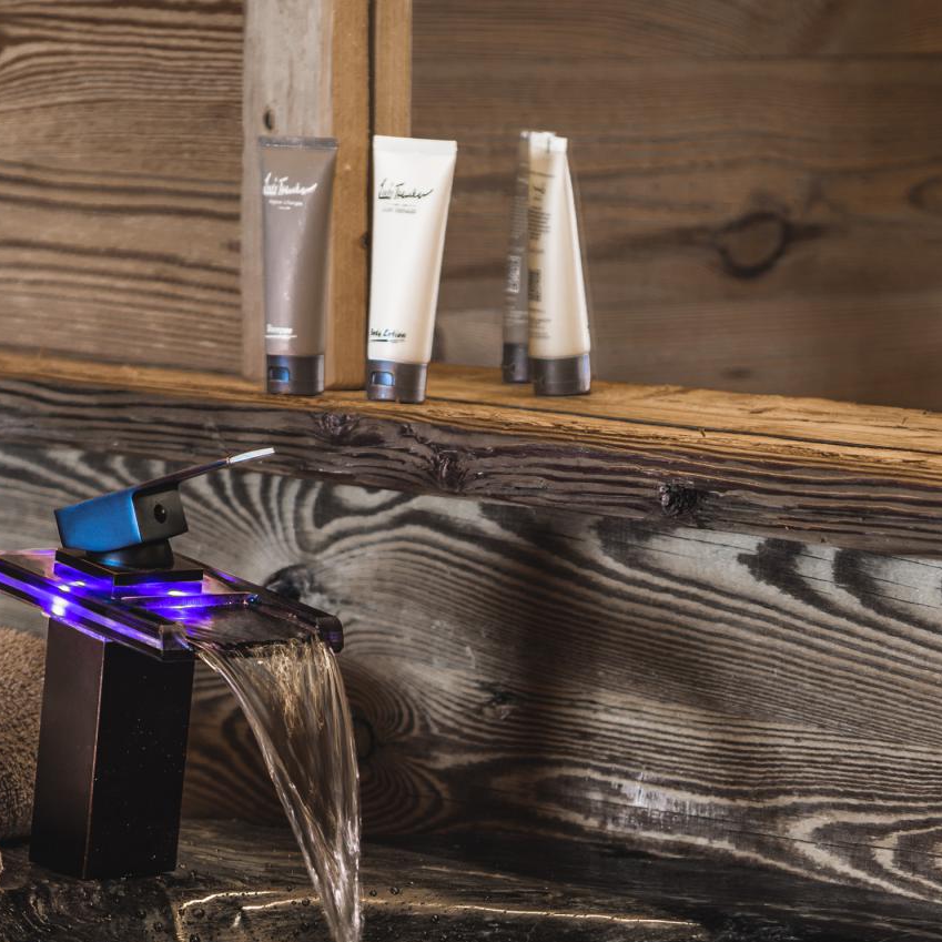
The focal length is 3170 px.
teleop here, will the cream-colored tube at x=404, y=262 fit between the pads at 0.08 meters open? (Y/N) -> Y
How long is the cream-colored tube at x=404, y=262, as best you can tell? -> 0.14 meters
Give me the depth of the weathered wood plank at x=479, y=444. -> 1.61 meters
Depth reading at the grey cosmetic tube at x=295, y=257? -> 1.71 meters
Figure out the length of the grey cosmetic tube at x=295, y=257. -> 0.14 meters
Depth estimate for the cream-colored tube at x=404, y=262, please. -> 1.67 meters
